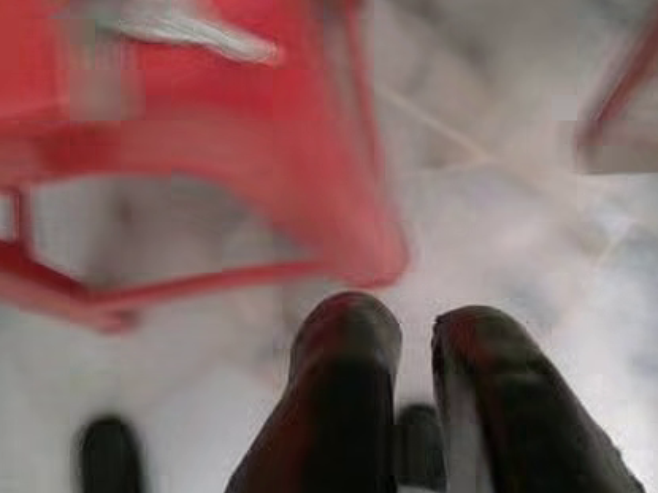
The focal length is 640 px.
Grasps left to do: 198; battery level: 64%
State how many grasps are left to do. There are 198 grasps left to do.
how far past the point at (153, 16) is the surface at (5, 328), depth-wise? 45.6 cm.
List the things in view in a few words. Red stool-like object, shiny whitish item, dark gripper fingers, pale floor, another red object at the right edge, dark rounded shapes at the bottom
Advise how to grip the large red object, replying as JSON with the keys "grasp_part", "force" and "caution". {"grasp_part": "a leg or the edge of the top", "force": "firm but moderate", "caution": "keep it level so the item on top does not slide off"}
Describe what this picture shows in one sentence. A blurry view looks down past two dark gripper fingers at a red stool-like piece of furniture with a shiny whitish item on it, standing on a pale, mottled floor.
